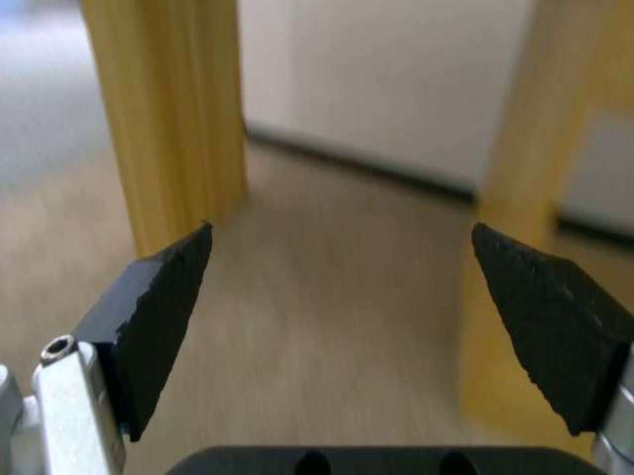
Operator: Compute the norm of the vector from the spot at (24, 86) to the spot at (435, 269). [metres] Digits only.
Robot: 1.867
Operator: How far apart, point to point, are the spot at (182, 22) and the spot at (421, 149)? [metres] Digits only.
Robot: 0.728
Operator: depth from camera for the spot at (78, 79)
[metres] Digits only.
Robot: 1.622
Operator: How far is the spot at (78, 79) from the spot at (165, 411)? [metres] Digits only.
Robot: 1.685
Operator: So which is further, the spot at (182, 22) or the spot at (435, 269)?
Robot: spot at (435, 269)
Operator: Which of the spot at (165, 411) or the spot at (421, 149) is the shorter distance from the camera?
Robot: spot at (165, 411)
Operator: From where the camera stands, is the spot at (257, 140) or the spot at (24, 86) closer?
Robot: spot at (257, 140)
